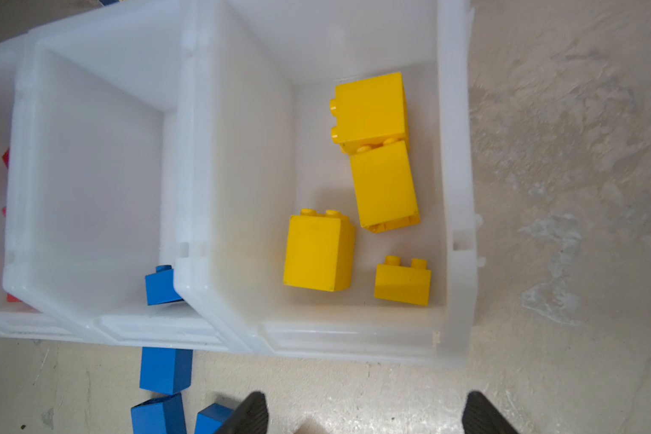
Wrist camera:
Given a 3 in finger opening, is the yellow brick at pixel (368, 107) too wide? Write 1 for yes and 0 for no. 0
Which way along the image's horizontal axis does the yellow block at pixel (320, 235) need to go to meet the blue lego at pixel (158, 419)? Reply with left or right. left
Going by the photo, to move the blue lego at pixel (158, 419) to where the yellow brick at pixel (368, 107) is, would you go right or left? right
In this photo, which way must the yellow block at pixel (320, 235) travel vertically to reach the yellow brick at pixel (368, 107): up or down? up
For the blue lego at pixel (158, 419) to reach the yellow block at pixel (320, 235), which vertical direction in the image does it need to move? up
